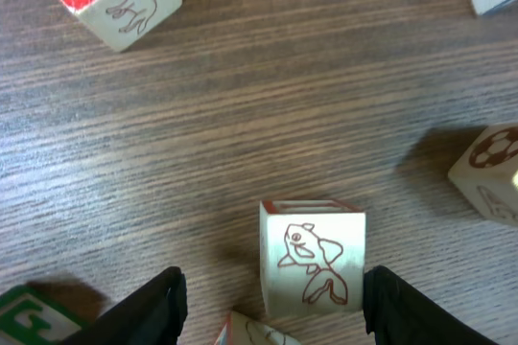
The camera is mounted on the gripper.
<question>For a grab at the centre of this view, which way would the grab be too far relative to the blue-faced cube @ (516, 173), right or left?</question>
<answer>left</answer>
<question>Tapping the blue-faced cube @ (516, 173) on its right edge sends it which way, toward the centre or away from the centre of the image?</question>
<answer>toward the centre</answer>
